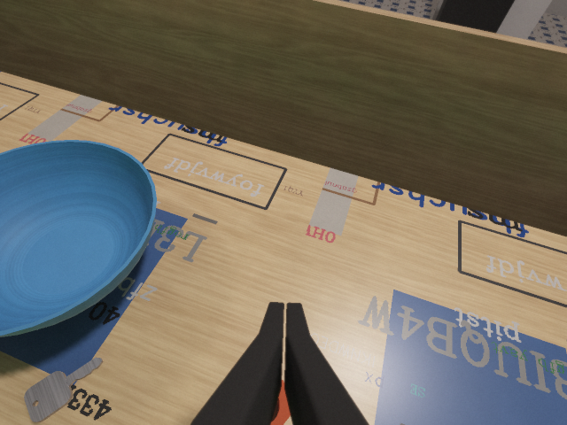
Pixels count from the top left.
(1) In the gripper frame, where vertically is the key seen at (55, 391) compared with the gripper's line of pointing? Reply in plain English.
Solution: The key seen at (55, 391) is 3.9 inches down.
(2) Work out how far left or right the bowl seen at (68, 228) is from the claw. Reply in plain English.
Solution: 8.9 inches to the left to line up with the bowl seen at (68, 228).
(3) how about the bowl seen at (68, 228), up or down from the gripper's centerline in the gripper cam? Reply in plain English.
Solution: It has to go up to point at the bowl seen at (68, 228).
